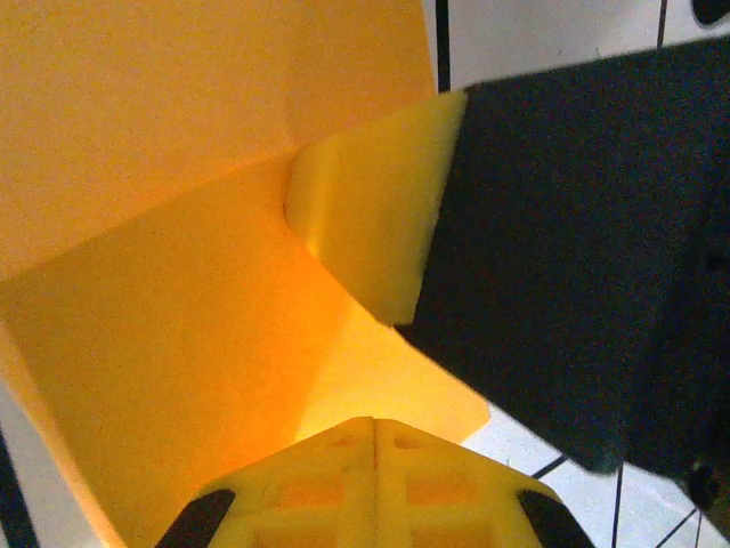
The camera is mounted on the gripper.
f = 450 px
- depth of pixel x=496, y=22: 113 mm
- depth reading for pixel x=378, y=379: 114 mm
- depth of pixel x=143, y=413: 85 mm
- pixel x=245, y=282 ↔ pixel x=331, y=470 distance: 40 mm
- pixel x=373, y=48 / pixel x=378, y=379 distance: 77 mm
- pixel x=653, y=515 camera range: 232 mm
- camera distance pixel x=245, y=282 minus pixel x=331, y=470: 20 mm
